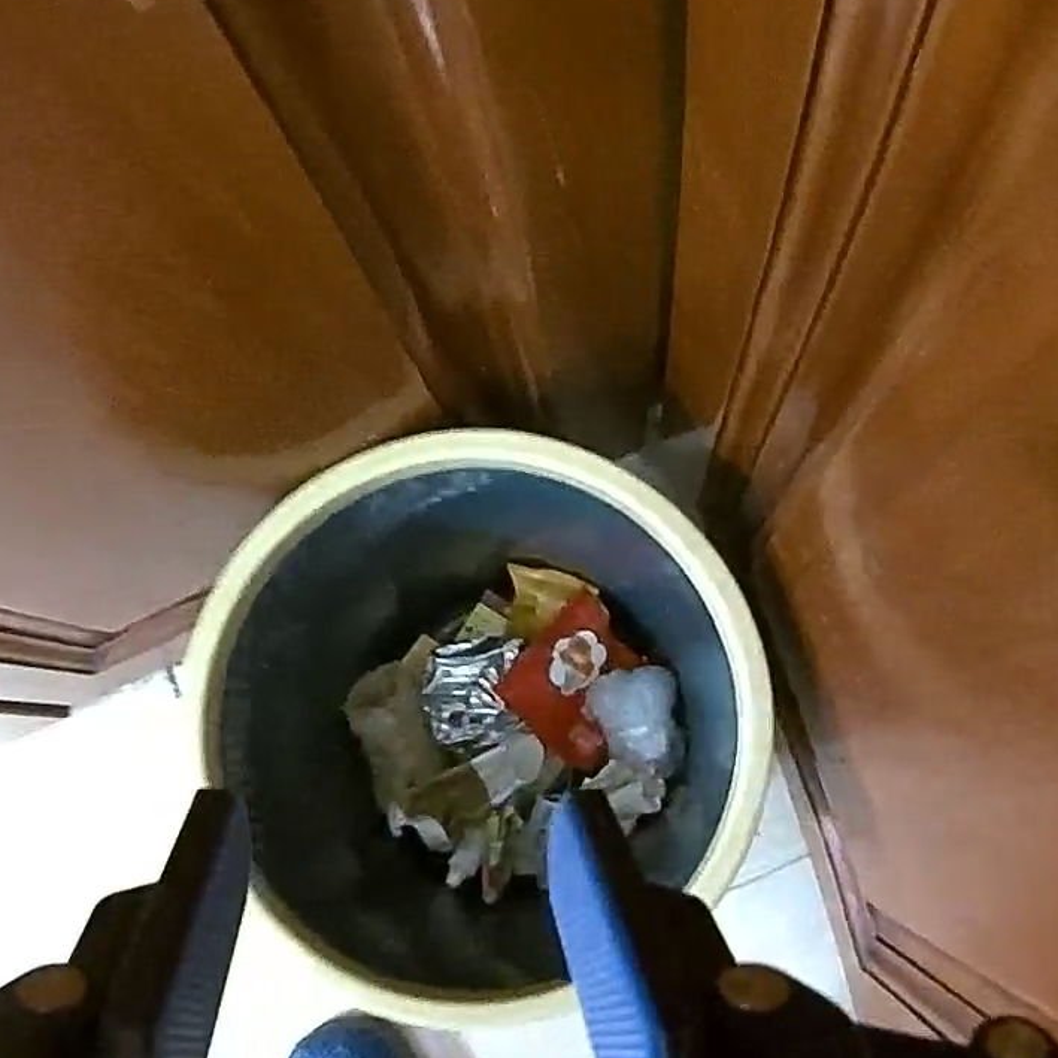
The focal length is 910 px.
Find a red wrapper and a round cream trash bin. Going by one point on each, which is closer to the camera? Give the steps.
Red wrapper: at (546, 682), depth ≈ 50.7 cm
Round cream trash bin: at (390, 540), depth ≈ 43.3 cm
Depths: 43.3 < 50.7
Closer: round cream trash bin
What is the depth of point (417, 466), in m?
0.365
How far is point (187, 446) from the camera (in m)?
0.320
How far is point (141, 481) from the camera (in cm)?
32.8
